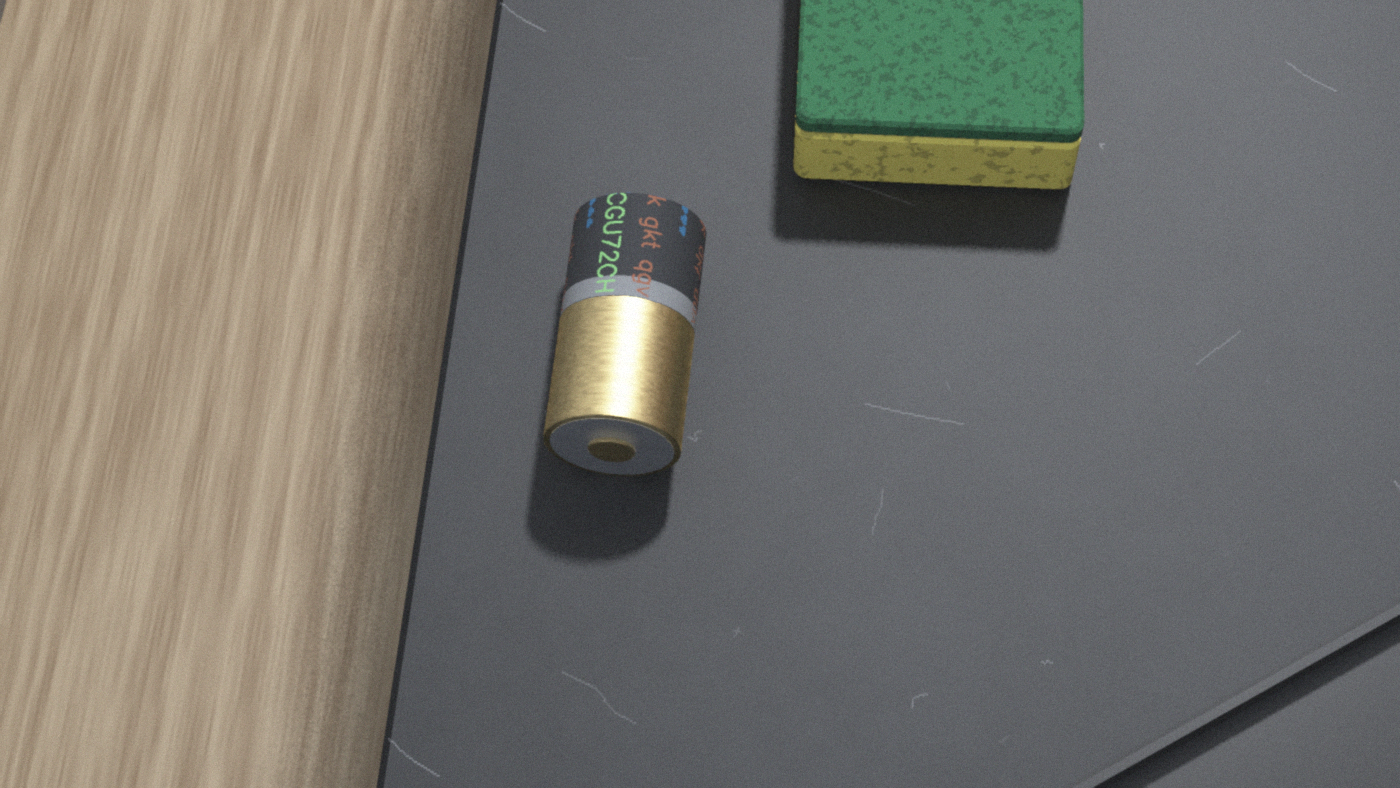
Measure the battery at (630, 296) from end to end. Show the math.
True span: about 6.8 cm
Edges: (608, 474), (643, 194)
Span in the image = sqrt((643 - 608)^2 + (474 - 194)^2) = 282 px
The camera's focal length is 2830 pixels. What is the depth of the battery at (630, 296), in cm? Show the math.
Distance = focal length * true span / span in the image = 2830 * 6.8 / 282 = 68.2 cm
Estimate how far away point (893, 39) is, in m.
0.710
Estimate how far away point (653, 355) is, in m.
0.667
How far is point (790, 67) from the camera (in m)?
0.741
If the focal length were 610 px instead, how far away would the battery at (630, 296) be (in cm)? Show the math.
Distance = focal length * true span / span in the image = 610 * 6.8 / 282 = 14.7 cm
